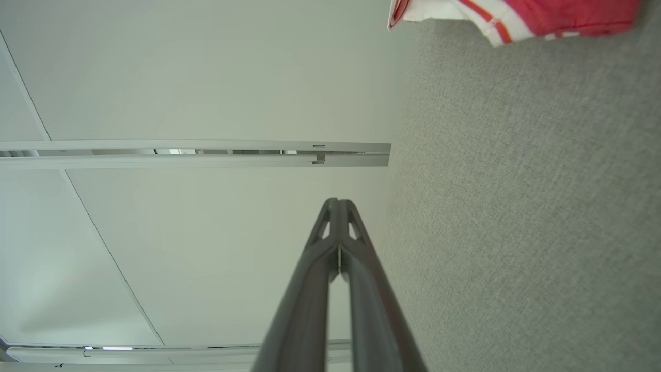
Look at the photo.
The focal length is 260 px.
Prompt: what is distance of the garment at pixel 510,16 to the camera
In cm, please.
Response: around 10.7cm

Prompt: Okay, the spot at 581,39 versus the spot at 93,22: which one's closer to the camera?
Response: the spot at 581,39

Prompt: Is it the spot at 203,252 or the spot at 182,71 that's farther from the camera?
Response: the spot at 203,252

